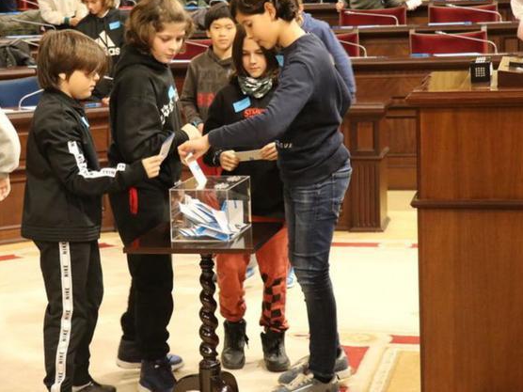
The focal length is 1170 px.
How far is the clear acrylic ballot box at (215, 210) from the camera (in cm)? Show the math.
Endpoints: (169, 210), (251, 210)
Physical size ≈ 23.1 cm
Apparent size = 251 − 169 = 82 px
Depth = focal length × physical size / apparent size = 1170 × 23.1 / 82 = 329.6 cm
